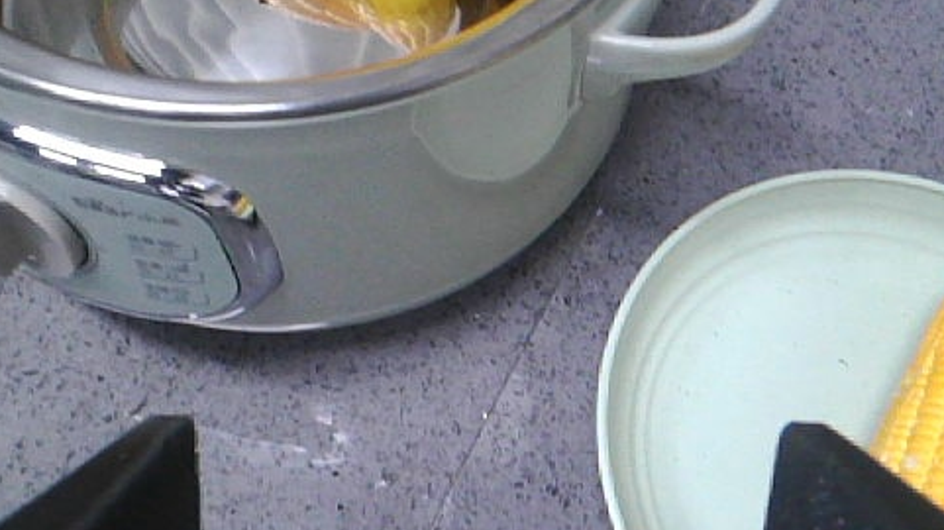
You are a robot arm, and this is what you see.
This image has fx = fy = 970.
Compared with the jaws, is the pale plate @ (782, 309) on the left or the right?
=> Right.
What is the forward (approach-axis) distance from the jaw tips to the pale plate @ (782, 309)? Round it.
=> 0.21 m.
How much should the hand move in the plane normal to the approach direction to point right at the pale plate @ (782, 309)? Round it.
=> Right by 0.10 m / down by 0.07 m.
